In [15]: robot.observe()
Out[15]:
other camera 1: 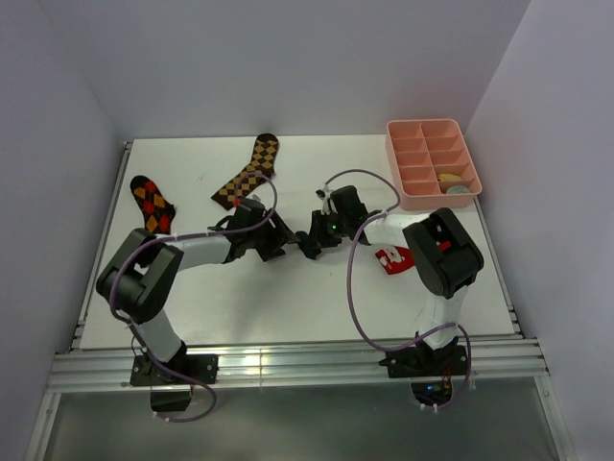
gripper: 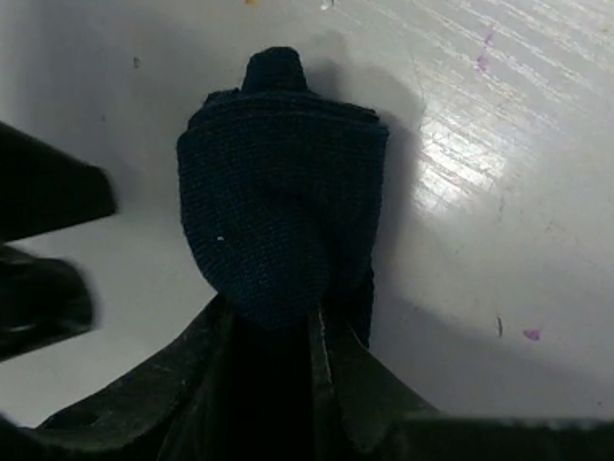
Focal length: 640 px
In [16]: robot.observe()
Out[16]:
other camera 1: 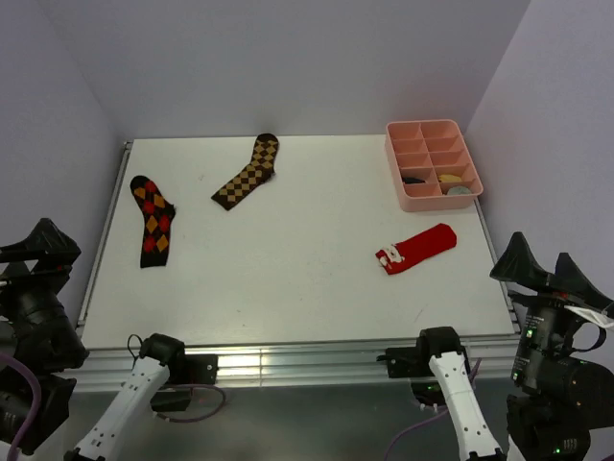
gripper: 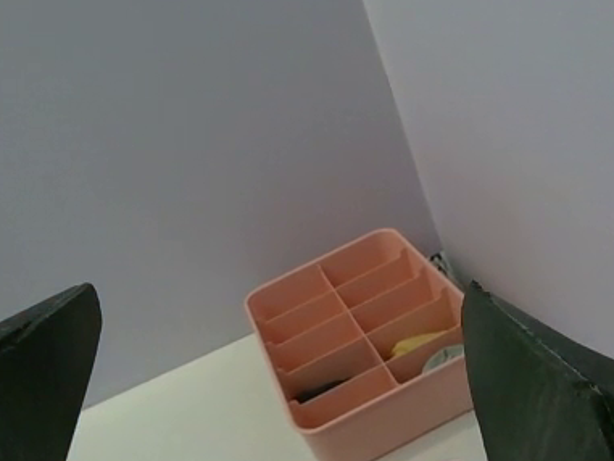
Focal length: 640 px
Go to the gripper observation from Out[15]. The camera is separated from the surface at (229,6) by 15.1 centimetres.
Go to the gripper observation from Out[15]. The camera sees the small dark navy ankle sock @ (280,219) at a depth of 12.4 centimetres.
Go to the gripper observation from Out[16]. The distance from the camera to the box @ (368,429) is 64.3 centimetres.
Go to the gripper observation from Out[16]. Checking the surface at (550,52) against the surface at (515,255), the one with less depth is the surface at (550,52).
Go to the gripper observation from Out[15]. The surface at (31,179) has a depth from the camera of 17.3 centimetres.
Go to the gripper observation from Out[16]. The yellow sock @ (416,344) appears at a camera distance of 73.6 centimetres.
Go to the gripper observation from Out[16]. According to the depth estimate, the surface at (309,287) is 88.7 centimetres from the camera.
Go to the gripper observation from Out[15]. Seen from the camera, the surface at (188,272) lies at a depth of 18.1 centimetres.
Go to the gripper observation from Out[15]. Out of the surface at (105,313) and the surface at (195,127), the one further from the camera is the surface at (105,313).
